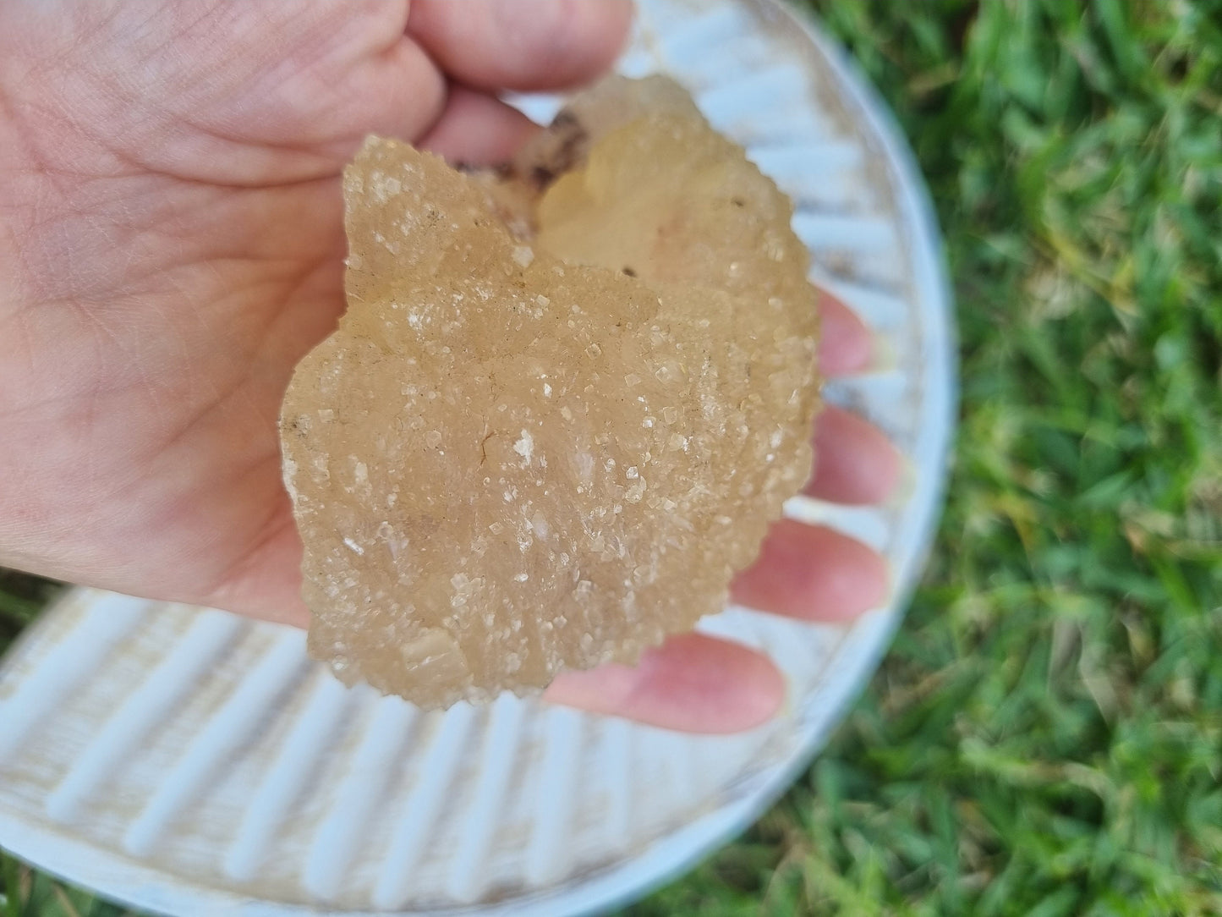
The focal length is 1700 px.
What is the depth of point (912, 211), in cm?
34.3
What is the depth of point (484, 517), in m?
0.257
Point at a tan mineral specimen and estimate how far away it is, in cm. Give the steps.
Location: (550, 403)
Edge pixels: (379, 687), (711, 129)
Size in pixels = √((711 - 379)² + (687 - 129)²) = 649 px
Physical size ≈ 10.0 cm
Depth = focal length · physical size / size in pixels = 1700 · 10.0 / 649 = 26.2 cm
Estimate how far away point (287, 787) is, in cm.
31.8
